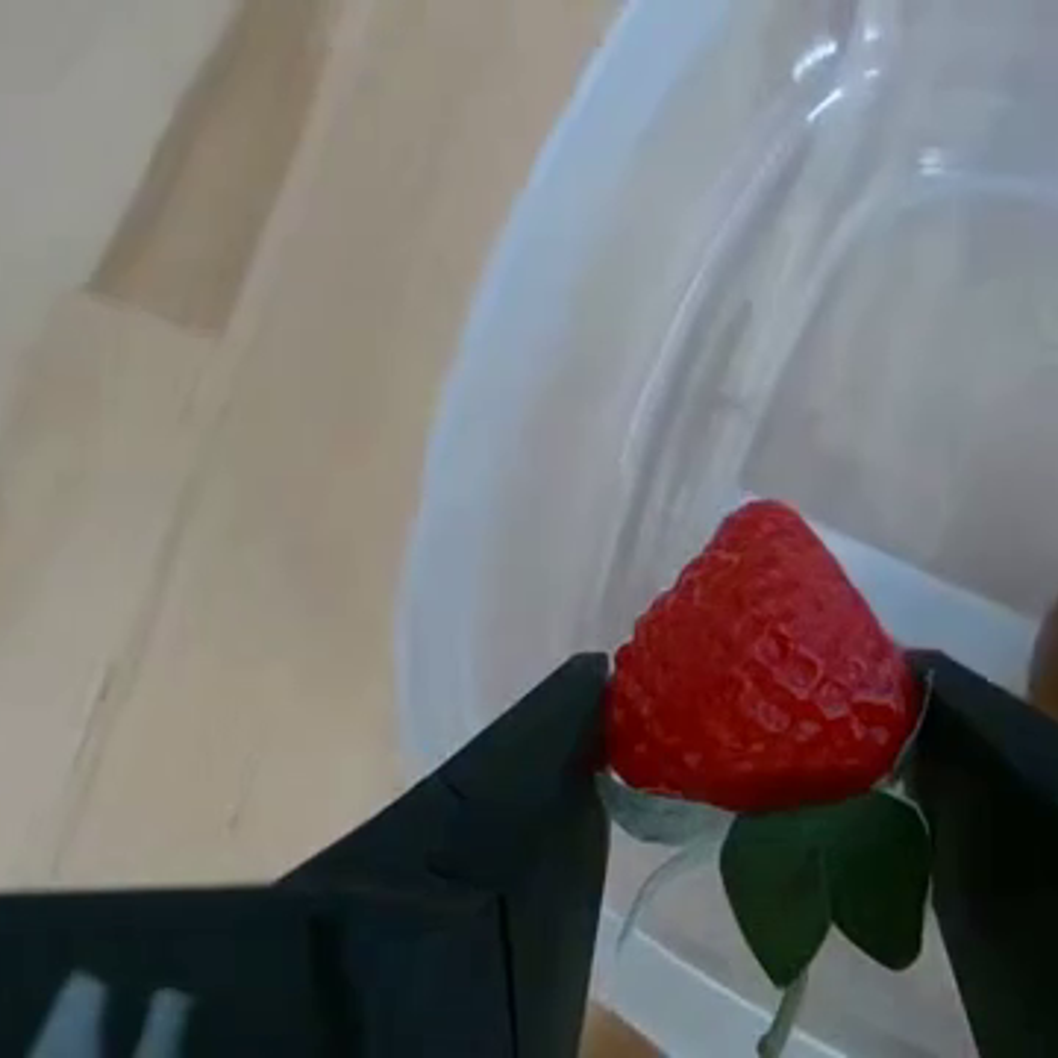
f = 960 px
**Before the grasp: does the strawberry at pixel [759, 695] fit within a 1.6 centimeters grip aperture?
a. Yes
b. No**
b. No

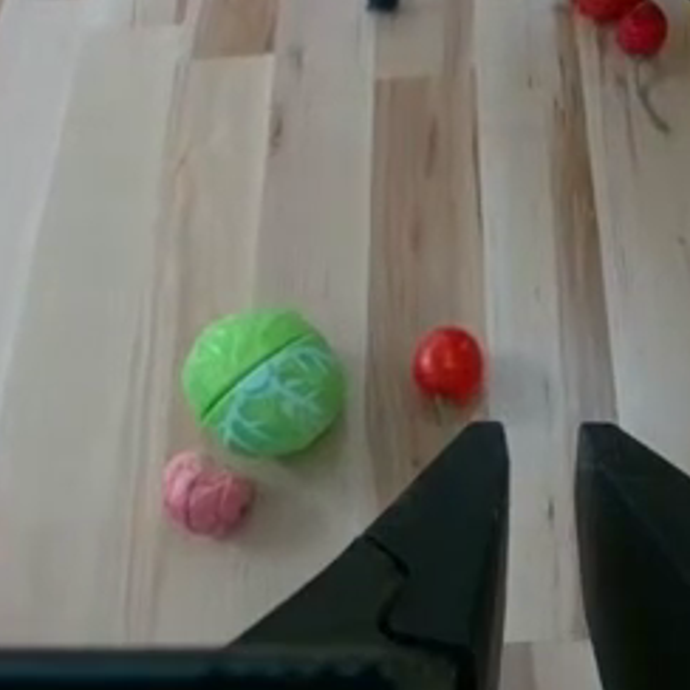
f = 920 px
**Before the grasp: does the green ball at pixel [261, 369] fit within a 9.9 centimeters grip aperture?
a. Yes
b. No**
a. Yes

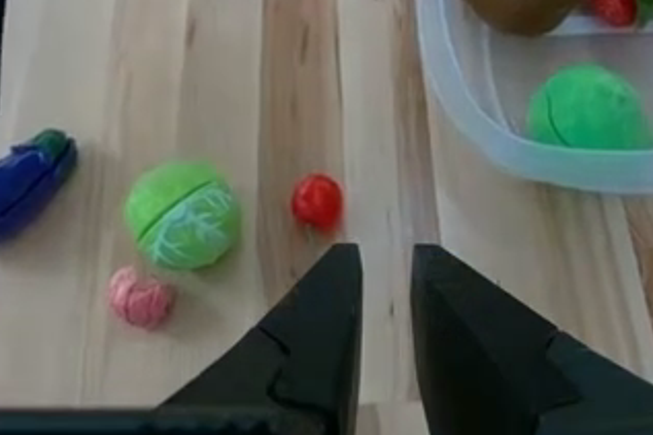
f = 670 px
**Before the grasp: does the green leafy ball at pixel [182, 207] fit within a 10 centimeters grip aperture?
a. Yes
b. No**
a. Yes

